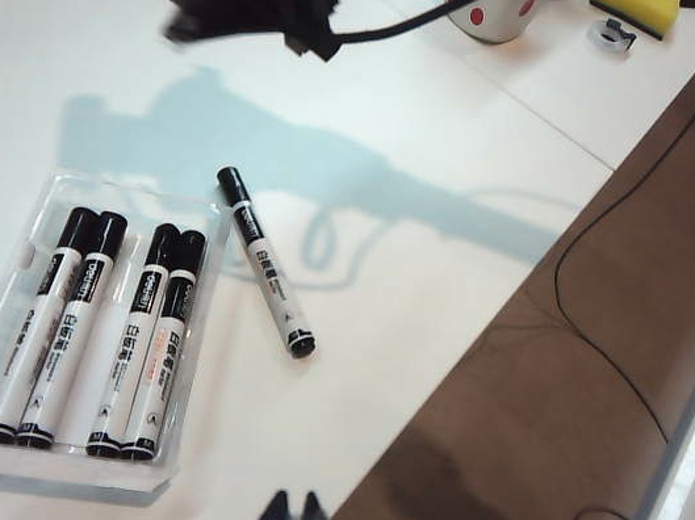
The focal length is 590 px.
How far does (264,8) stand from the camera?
11.62 inches

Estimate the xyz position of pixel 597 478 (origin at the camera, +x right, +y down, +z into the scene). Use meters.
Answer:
(0.530, 0.465, 1.257)

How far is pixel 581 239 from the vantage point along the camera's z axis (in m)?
1.677

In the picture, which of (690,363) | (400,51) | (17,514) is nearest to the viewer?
(17,514)

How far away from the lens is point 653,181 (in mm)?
1931

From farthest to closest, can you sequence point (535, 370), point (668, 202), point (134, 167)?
point (668, 202) > point (535, 370) > point (134, 167)

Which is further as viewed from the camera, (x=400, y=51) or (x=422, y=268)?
(x=400, y=51)

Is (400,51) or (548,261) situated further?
(548,261)

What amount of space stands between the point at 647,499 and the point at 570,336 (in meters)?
1.121

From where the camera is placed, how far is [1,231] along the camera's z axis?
0.361m

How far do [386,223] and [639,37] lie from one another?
50.9 cm

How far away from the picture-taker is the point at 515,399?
51.76 inches

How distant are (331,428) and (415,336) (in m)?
0.089

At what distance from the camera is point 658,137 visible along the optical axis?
2.098 m

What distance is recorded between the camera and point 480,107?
57.1 centimetres

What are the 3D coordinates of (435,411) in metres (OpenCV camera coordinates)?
(0.186, 0.320, 1.247)

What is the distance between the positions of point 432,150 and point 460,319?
0.560 ft

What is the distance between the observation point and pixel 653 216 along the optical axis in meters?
1.824

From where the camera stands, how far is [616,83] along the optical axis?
2.183 ft

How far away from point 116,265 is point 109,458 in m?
0.122

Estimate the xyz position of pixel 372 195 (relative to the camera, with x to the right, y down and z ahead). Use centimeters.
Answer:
(1.9, -5.0, 46.2)

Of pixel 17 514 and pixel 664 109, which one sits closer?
pixel 17 514

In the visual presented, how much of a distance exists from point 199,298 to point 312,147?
0.592 ft
